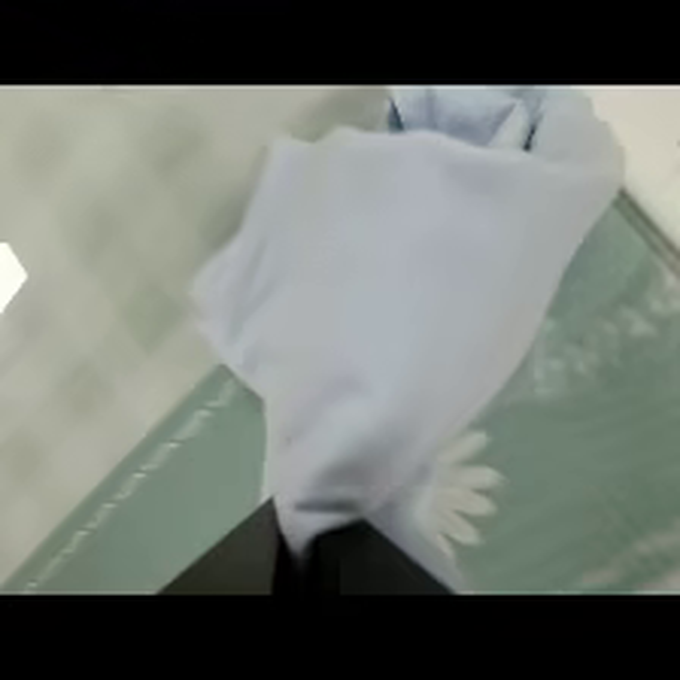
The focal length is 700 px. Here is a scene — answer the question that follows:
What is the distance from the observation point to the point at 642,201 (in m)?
0.341

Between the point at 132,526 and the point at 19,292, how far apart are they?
0.628 ft

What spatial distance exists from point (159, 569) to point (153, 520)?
0.112 ft

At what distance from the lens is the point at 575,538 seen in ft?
1.227

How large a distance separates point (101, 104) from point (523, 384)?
1.075 ft

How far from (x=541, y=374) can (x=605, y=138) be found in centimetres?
12.2

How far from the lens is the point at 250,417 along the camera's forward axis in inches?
17.49

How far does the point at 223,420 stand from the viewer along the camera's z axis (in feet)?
1.487

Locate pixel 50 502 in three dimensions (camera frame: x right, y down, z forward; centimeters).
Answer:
(-18.3, 9.3, 52.2)

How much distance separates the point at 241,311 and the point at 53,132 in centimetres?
19.3

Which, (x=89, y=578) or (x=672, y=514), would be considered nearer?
(x=672, y=514)

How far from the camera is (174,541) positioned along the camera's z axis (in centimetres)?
47.7

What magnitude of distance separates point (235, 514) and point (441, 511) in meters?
0.135

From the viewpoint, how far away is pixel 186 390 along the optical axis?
18.23 inches

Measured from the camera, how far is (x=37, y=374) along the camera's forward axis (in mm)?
516

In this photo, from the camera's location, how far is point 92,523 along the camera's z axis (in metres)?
0.506

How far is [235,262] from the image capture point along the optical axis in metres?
0.437

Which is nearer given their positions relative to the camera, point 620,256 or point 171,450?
point 620,256

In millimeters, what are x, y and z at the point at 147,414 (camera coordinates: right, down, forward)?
(-102, 25, 479)

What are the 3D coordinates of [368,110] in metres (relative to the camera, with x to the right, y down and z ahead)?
(0.042, -0.151, 0.393)

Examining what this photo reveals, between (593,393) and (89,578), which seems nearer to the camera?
(593,393)
